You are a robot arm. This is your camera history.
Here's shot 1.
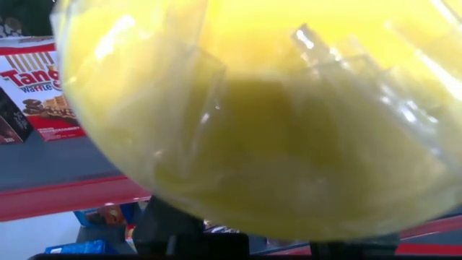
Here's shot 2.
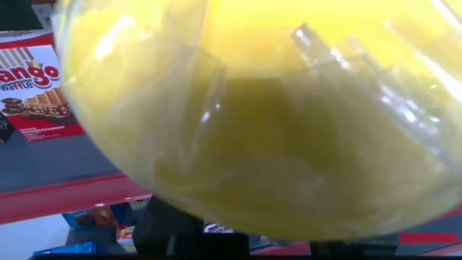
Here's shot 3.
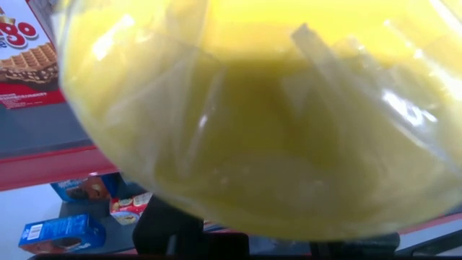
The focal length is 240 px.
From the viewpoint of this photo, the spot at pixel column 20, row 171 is 27 centimetres away.
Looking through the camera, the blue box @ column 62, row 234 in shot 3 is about 49 centimetres away.
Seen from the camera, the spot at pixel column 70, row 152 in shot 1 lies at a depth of 32 centimetres.
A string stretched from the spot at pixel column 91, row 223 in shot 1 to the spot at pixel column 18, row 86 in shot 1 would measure 49 centimetres.
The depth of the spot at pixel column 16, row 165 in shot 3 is 26 centimetres.
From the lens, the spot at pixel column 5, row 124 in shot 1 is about 31 centimetres away.
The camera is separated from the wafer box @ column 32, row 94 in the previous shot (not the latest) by 27 centimetres.
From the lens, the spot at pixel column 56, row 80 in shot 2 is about 27 centimetres away.
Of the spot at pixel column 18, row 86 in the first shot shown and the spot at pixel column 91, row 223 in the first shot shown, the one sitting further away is the spot at pixel column 91, row 223 in the first shot shown.
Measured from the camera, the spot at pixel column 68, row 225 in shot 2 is 62 centimetres away.
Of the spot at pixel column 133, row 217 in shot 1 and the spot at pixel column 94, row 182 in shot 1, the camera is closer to the spot at pixel column 94, row 182 in shot 1.
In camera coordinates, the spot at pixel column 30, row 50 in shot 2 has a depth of 24 centimetres.
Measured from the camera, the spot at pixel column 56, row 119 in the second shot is 30 centimetres away.
